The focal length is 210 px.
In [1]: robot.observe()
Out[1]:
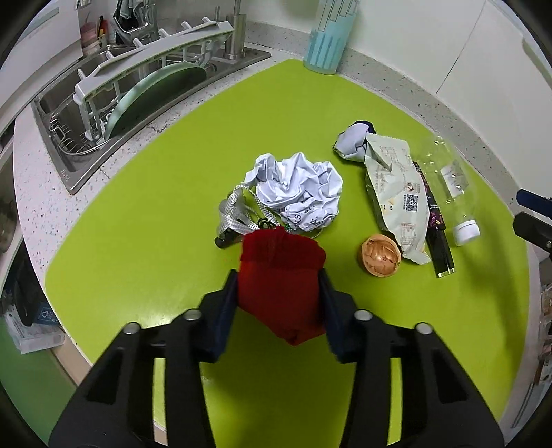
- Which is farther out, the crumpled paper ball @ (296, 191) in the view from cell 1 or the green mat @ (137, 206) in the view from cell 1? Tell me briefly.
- Looks like the green mat.
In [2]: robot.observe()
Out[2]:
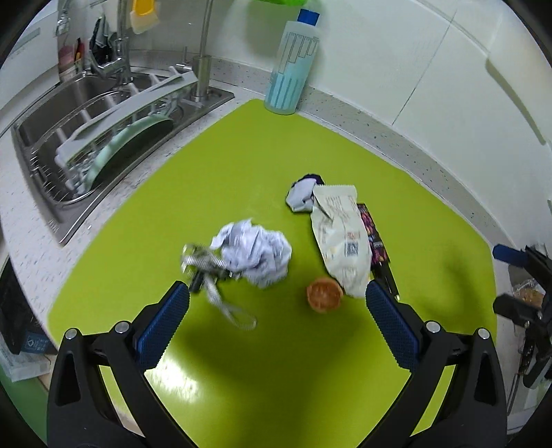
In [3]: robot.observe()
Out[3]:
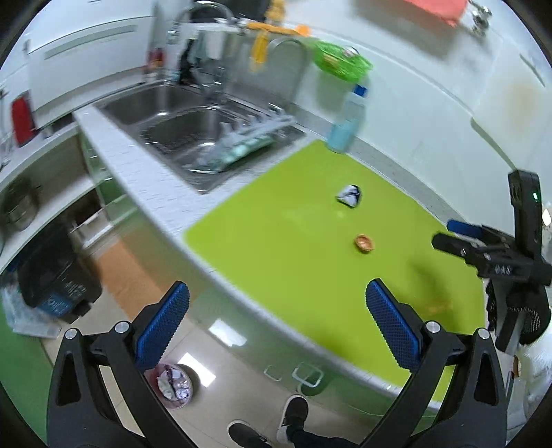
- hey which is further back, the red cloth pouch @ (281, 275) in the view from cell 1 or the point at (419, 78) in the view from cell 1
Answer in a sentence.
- I'd go with the point at (419, 78) in the view from cell 1.
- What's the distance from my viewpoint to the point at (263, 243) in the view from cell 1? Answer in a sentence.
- It's roughly 93 mm from the lens.
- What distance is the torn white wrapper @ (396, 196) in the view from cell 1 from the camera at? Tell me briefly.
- Looks like 150 mm.
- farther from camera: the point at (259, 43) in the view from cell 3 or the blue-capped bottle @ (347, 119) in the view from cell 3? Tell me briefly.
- Probably the blue-capped bottle @ (347, 119) in the view from cell 3.
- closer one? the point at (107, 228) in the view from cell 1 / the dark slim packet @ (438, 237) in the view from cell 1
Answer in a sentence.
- It looks like the point at (107, 228) in the view from cell 1 is nearer.
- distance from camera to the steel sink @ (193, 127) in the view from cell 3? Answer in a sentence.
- I'd say 609 mm.
